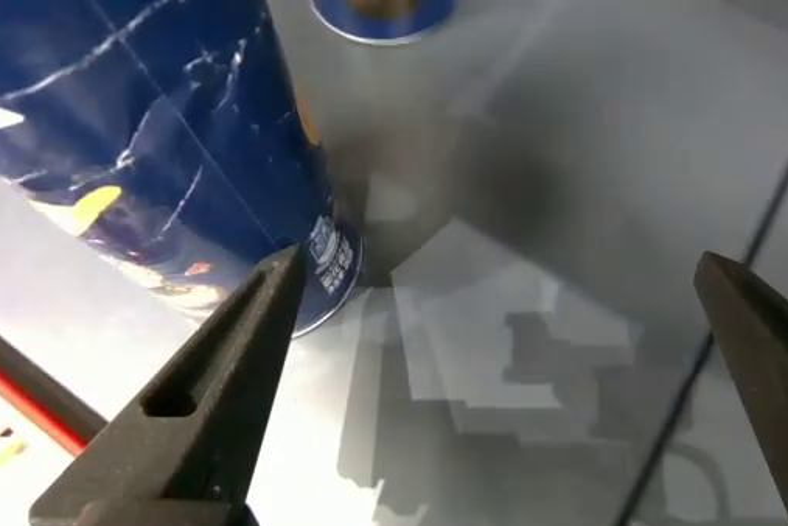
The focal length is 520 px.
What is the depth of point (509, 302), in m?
0.20
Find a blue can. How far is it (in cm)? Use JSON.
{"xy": [394, 24], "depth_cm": 22.4}
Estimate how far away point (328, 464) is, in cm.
17.0
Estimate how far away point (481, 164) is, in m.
0.22
